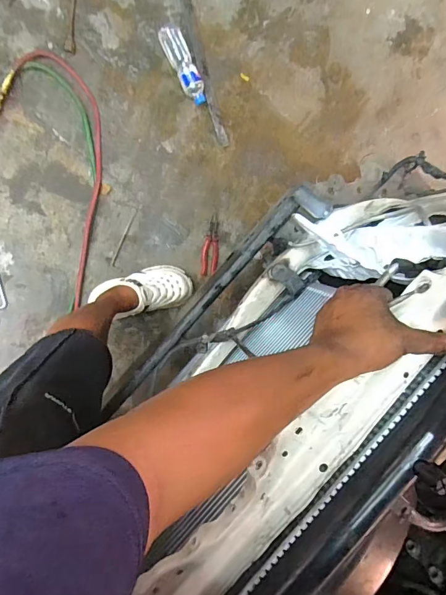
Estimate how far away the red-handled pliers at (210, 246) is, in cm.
121.5
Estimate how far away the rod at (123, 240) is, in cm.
117.4
